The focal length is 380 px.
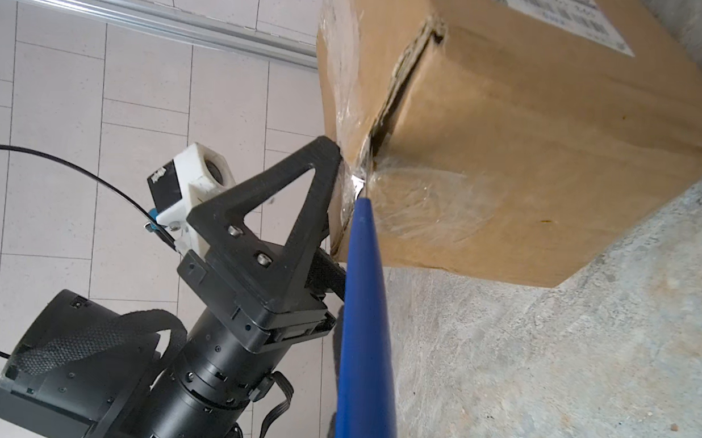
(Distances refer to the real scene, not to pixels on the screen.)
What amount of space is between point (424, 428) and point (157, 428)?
11.51 inches

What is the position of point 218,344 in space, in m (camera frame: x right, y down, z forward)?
(-0.076, 0.068, 0.212)

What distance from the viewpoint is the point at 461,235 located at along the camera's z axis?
0.199 metres

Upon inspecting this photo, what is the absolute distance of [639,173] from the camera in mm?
174

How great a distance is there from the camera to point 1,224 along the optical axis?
23.69 inches

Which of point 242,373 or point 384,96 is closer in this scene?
point 384,96

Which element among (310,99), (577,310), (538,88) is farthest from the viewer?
(310,99)

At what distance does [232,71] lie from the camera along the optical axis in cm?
75.0

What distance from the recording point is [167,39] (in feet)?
2.375

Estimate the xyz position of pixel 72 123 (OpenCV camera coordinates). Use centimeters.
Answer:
(-44.8, -13.7, 65.8)

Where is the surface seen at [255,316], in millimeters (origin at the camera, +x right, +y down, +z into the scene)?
(-45, 44, 176)

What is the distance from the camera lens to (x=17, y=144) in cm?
62.9

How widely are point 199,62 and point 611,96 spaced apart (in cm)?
71.9

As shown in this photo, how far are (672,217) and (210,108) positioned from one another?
2.284 feet

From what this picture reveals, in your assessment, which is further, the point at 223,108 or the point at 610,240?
the point at 223,108

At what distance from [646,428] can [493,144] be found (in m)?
0.173

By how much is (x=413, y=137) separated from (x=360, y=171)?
28 millimetres

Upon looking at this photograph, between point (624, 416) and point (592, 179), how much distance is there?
13.5 centimetres

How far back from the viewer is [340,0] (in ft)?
0.732

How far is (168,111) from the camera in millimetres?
705

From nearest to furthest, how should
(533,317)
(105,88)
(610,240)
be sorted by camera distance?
(610,240) < (533,317) < (105,88)

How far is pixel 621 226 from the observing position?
0.209m

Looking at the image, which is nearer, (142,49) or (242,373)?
(242,373)
